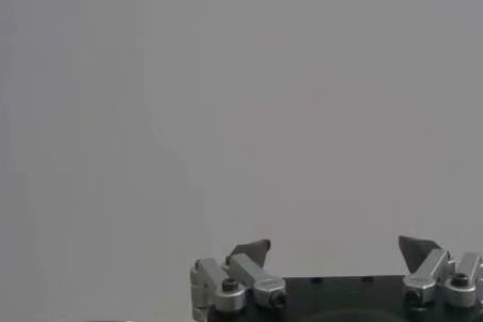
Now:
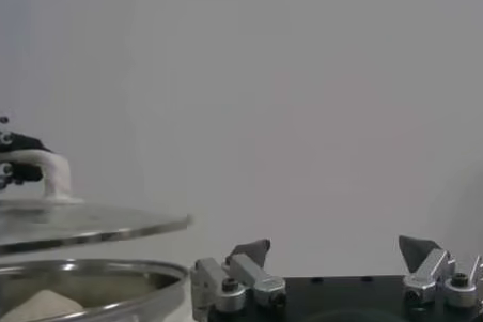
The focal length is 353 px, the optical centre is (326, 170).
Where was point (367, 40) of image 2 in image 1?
[450, 84]
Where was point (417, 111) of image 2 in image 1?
out of view
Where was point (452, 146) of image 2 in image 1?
out of view
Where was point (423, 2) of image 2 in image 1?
out of view
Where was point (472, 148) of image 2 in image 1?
out of view
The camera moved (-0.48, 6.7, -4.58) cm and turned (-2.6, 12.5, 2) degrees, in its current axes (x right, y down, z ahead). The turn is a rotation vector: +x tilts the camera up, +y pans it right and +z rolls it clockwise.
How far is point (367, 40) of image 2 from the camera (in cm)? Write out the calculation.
Match in image 1: (450, 84)
Lens distortion: small
Without the rotation = (450, 84) rotated by (2.6, -12.5, -2) degrees = (366, 69)
Shift in y = 69 - 40 = 29 px
Pixels from centre = 69 - 170 = -101 px
Depth = (focal length × move down - pixels from centre × move ahead) / shift = (353 × 6.7 - (-101) × (-4.58)) / 29 = (2365.1 - 462.58) / 29 = 1902.52 / 29 = 65.6 cm
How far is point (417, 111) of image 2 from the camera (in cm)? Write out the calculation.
Match in image 1: out of view, so can't triangulate
Estimated depth ≈ 64.7 cm
